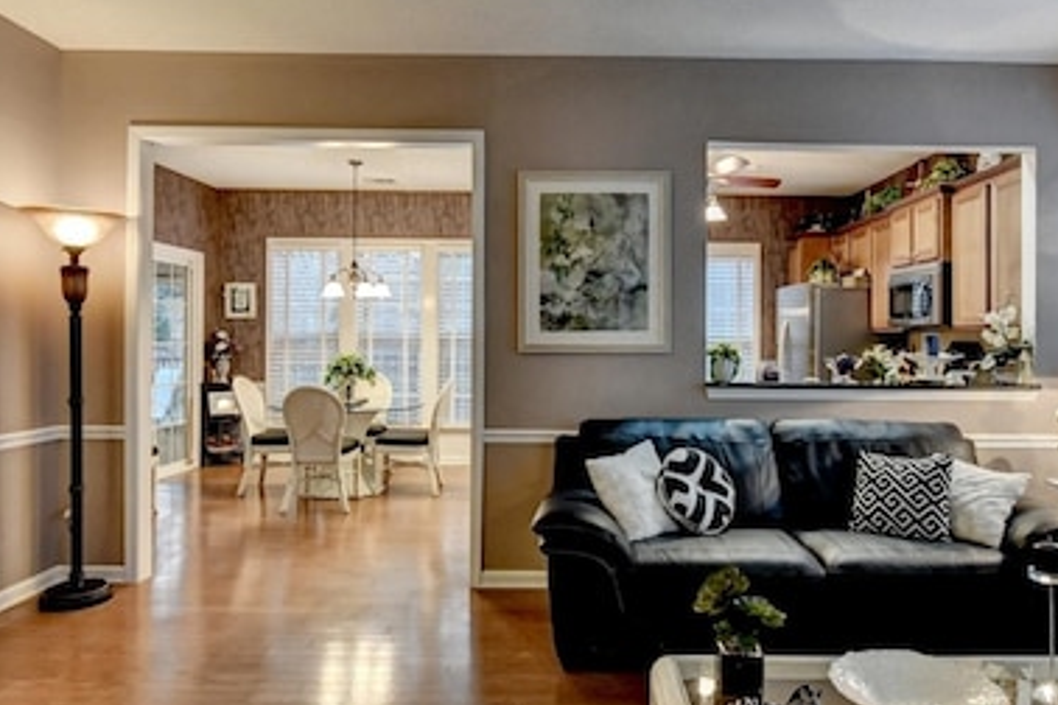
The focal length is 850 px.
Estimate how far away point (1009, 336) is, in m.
4.500
